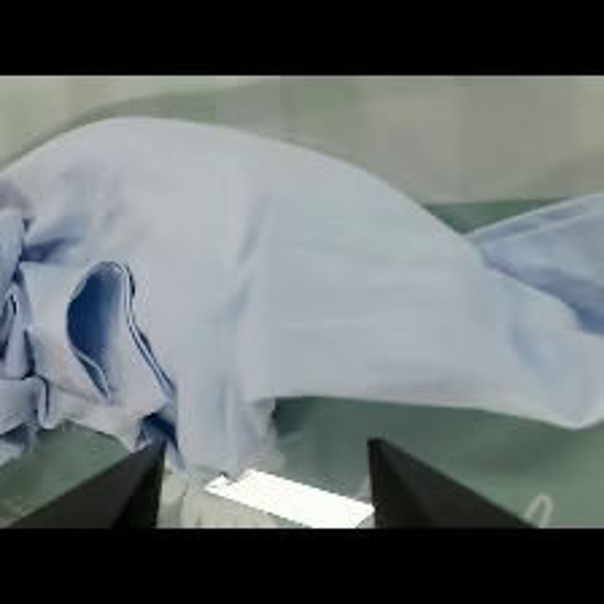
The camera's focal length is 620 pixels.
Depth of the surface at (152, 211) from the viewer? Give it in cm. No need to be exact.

I'd estimate 31 cm.

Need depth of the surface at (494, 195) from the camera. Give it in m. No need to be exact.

0.22 m or so.

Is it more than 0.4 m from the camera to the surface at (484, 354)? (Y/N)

N

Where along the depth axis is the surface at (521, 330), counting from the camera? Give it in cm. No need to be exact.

Approximately 22 cm.

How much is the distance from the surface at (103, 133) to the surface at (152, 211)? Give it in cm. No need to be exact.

Best guess: 5 cm.

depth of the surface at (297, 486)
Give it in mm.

309 mm.

